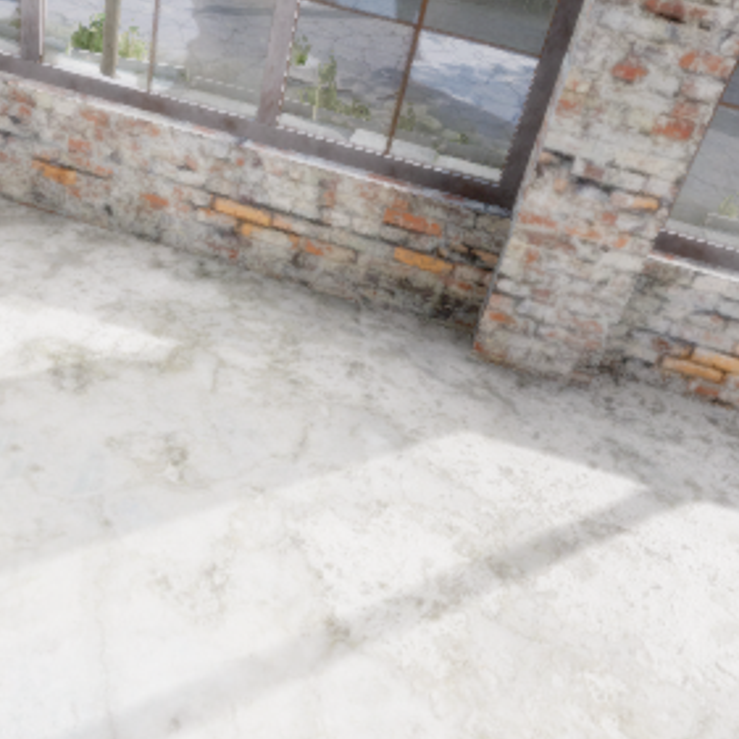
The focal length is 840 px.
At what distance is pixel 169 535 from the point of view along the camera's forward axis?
10.1 feet

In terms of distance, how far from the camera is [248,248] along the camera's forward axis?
4.40 meters

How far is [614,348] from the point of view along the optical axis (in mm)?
4390

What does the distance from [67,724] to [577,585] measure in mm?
1835

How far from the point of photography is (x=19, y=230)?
429cm

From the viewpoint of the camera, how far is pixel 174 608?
2863mm

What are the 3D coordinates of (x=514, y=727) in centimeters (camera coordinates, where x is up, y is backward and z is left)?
(-107, -286, -43)

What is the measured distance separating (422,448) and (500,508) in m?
0.41

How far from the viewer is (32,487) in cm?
308

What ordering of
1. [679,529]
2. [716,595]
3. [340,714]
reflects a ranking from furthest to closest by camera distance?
[679,529] → [716,595] → [340,714]

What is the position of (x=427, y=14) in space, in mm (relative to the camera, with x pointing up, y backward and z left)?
(6427, -14405, -1036)

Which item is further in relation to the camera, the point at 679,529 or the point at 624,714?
the point at 679,529

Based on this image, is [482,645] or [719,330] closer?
[482,645]

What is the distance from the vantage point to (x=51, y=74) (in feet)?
13.5

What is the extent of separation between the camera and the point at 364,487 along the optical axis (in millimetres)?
3470

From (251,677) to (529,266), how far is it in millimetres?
2179

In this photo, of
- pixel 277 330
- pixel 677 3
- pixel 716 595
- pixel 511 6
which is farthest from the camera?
pixel 511 6

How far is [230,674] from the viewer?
2.74m

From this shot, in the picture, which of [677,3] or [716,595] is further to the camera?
[716,595]

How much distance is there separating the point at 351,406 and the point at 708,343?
1829 millimetres

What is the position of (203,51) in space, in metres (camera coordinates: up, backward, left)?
(4.22, -10.48, 2.20)

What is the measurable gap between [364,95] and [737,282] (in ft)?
23.9

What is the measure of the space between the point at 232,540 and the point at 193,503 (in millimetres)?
213
